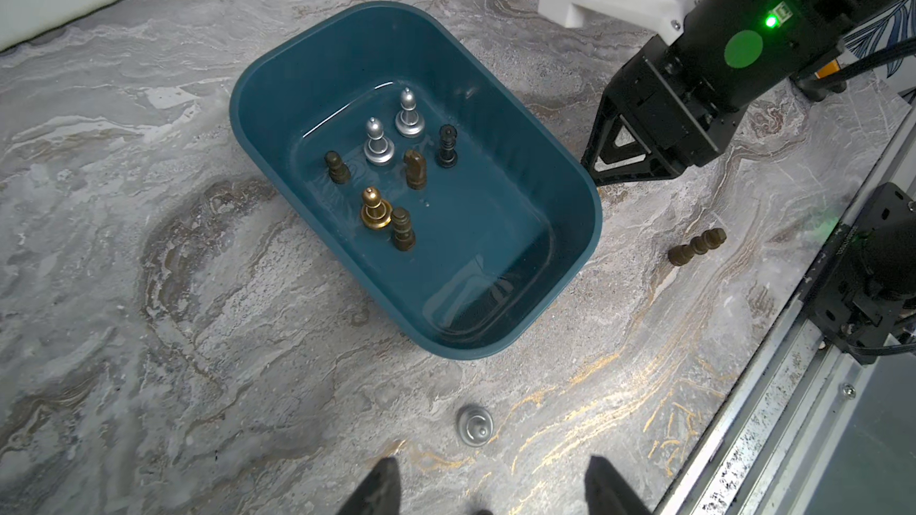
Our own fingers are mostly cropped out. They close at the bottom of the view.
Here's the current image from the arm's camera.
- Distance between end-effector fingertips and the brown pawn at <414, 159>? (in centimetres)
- 22.1 centimetres
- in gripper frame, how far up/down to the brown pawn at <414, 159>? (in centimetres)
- up by 4.2 centimetres
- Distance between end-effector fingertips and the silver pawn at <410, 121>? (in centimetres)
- 27.4 centimetres
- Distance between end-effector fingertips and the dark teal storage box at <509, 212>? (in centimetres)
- 23.2 centimetres
